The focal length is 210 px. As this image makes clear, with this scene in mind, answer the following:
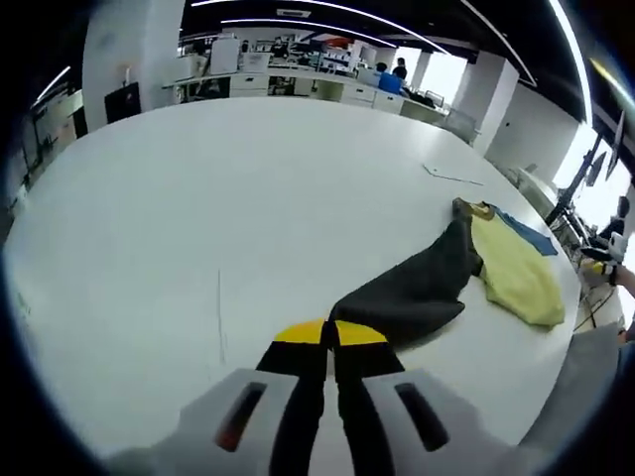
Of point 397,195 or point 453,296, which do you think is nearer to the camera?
point 453,296

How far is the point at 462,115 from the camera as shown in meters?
2.14

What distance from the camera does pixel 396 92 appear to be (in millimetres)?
2042

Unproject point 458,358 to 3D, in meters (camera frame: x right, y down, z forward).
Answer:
(0.148, 0.141, 0.169)

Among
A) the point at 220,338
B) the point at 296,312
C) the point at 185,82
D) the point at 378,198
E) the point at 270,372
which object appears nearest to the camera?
the point at 270,372

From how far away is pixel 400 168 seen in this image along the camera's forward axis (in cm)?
44.4

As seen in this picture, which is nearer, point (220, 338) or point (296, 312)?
point (220, 338)

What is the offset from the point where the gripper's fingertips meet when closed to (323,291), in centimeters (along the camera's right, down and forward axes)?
(-0.1, 0.9, 8.7)

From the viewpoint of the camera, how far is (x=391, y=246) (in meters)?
0.28

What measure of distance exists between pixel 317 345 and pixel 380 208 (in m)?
0.27

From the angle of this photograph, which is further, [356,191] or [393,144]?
[393,144]

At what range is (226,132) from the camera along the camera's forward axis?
1.494 ft

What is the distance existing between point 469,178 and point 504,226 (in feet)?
0.69

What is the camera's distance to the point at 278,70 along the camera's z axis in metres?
1.87

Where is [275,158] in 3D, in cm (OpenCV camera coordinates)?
(-10.3, -14.9, 38.9)

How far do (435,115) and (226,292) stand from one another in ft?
10.44

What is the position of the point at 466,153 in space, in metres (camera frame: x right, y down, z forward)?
(0.647, -0.371, 0.759)

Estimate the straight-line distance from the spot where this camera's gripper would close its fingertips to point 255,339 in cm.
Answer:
8.4

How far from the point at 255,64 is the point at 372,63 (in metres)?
3.87

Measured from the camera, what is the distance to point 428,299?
8.25 inches

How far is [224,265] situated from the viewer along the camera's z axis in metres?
0.21

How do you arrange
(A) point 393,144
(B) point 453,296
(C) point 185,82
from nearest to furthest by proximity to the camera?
(B) point 453,296
(A) point 393,144
(C) point 185,82

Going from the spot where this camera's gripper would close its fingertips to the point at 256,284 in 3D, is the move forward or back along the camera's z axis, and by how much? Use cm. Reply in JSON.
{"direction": "forward", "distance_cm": 7.7}

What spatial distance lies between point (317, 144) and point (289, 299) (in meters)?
0.37

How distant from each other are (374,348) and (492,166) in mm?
1173

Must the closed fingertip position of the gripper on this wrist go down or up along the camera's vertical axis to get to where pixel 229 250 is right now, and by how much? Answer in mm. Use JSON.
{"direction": "up", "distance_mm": 31}

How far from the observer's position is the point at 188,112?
1.874 ft
